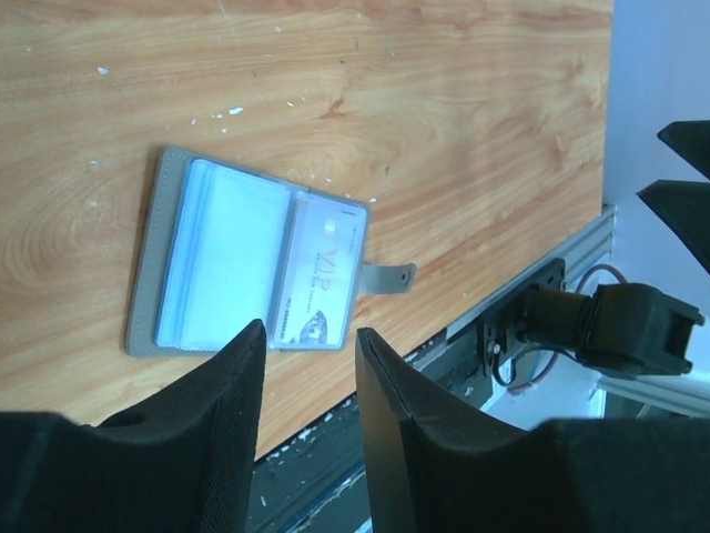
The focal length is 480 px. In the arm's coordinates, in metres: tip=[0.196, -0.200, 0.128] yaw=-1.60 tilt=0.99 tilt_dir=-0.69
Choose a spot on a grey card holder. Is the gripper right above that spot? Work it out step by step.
Grey card holder: pixel (254, 239)
Going straight down, the gripper lands at: (152, 280)
Error right in the picture ≈ 0.055 m
Error up in the picture ≈ 0.019 m
Picture right, in the arm's axes = (cos(yaw), sin(yaw)) = (cos(-1.60), sin(-1.60)) = (-0.029, -1.000)
Picture up, in the arm's axes = (-sin(yaw), cos(yaw)) = (1.000, -0.029)
Move = error right * picture right + error up * picture up = 0.055 * (-0.029, -1.000) + 0.019 * (1.000, -0.029) = (0.017, -0.056) m
Target = tip + move = (0.196, -0.200) + (0.017, -0.056) = (0.213, -0.256) m
Length of the move = sqrt(0.017^2 + (-0.056)^2) = 0.059 m
Lined up (within 0.02 m)? 0.059 >= 0.02, so no
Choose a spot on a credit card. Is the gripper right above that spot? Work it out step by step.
Credit card: pixel (326, 239)
Going straight down, the gripper lands at: (152, 280)
Error right in the picture ≈ 0.112 m
Error up in the picture ≈ 0.016 m
Picture right, in the arm's axes = (cos(yaw), sin(yaw)) = (cos(-1.60), sin(-1.60)) = (-0.029, -1.000)
Picture up, in the arm's axes = (-sin(yaw), cos(yaw)) = (1.000, -0.029)
Move = error right * picture right + error up * picture up = 0.112 * (-0.029, -1.000) + 0.016 * (1.000, -0.029) = (0.013, -0.112) m
Target = tip + move = (0.196, -0.200) + (0.013, -0.112) = (0.209, -0.312) m
Length of the move = sqrt(0.013^2 + (-0.112)^2) = 0.113 m
Lined up (within 0.02 m)? 0.113 >= 0.02, so no
